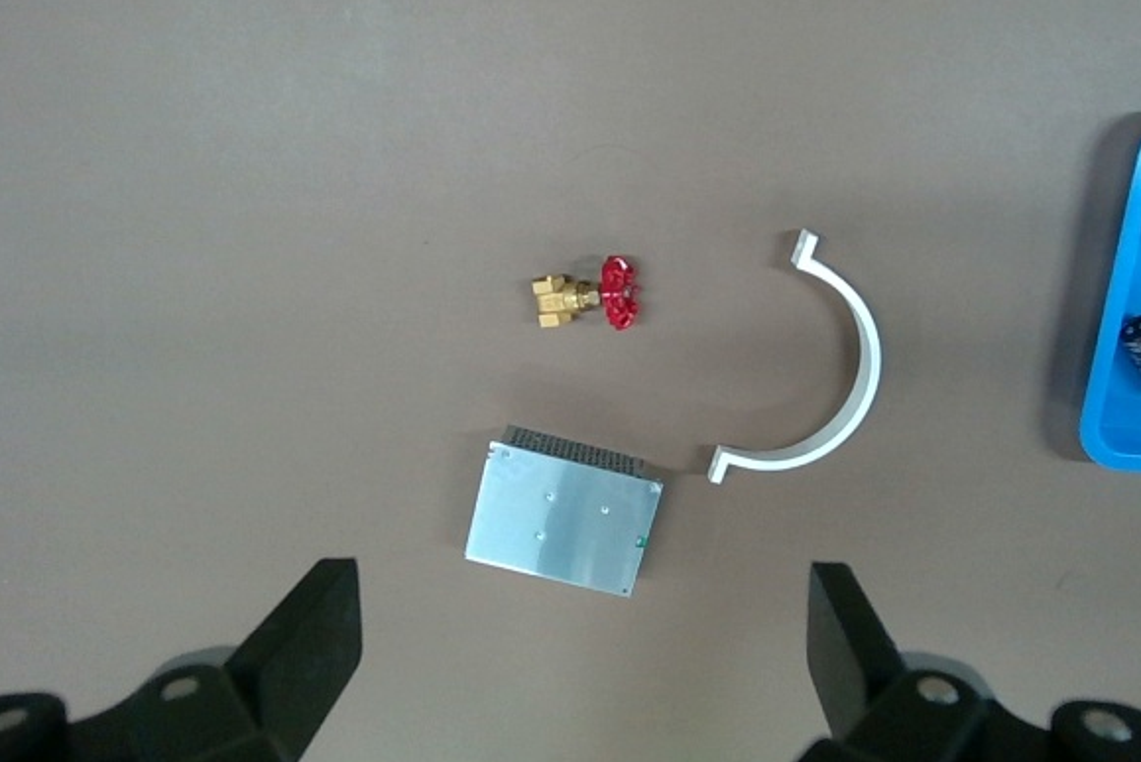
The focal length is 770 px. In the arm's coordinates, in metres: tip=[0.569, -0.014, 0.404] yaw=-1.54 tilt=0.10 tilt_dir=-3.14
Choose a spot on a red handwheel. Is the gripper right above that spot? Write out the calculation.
Red handwheel: pixel (618, 288)
Going straight down, the gripper lands at: (618, 308)
Offset right in the picture: about 0.000 m
Offset up in the picture: about 0.014 m
Picture right, in the arm's axes = (cos(yaw), sin(yaw)) = (cos(-1.54), sin(-1.54)) = (0.031, -1.000)
Picture up, in the arm's axes = (-sin(yaw), cos(yaw)) = (1.000, 0.031)
Move = offset right * picture right + offset up * picture up = 0.000 * (0.031, -1.000) + 0.014 * (1.000, 0.031) = (0.014, 0.000) m
New position = tip + move = (0.569, -0.014) + (0.014, 0.000) = (0.583, -0.014) m
Distance to move = sqrt(0.014^2 + 0.000^2) = 0.014 m
Lined up (within 0.02 m)? 0.014 < 0.02, so yes
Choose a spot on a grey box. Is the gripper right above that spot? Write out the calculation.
Grey box: pixel (567, 508)
Going straight down, the gripper lands at: (618, 308)
Offset right in the picture: about -0.041 m
Offset up in the picture: about -0.151 m
Picture right, in the arm's axes = (cos(yaw), sin(yaw)) = (cos(-1.54), sin(-1.54)) = (0.031, -1.000)
Picture up, in the arm's axes = (-sin(yaw), cos(yaw)) = (1.000, 0.031)
Move = offset right * picture right + offset up * picture up = -0.041 * (0.031, -1.000) + (-0.151) * (1.000, 0.031) = (-0.152, 0.036) m
New position = tip + move = (0.569, -0.014) + (-0.152, 0.036) = (0.417, 0.022) m
Distance to move = sqrt((-0.152)^2 + 0.036^2) = 0.156 m
Lined up (within 0.02 m)? 0.156 >= 0.02, so no
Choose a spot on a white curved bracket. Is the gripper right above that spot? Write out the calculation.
White curved bracket: pixel (846, 420)
Going straight down, the gripper lands at: (618, 308)
Offset right in the picture: about 0.167 m
Offset up in the picture: about -0.091 m
Picture right, in the arm's axes = (cos(yaw), sin(yaw)) = (cos(-1.54), sin(-1.54)) = (0.031, -1.000)
Picture up, in the arm's axes = (-sin(yaw), cos(yaw)) = (1.000, 0.031)
Move = offset right * picture right + offset up * picture up = 0.167 * (0.031, -1.000) + (-0.091) * (1.000, 0.031) = (-0.086, -0.170) m
New position = tip + move = (0.569, -0.014) + (-0.086, -0.170) = (0.483, -0.184) m
Distance to move = sqrt((-0.086)^2 + (-0.170)^2) = 0.191 m
Lined up (within 0.02 m)? 0.191 >= 0.02, so no
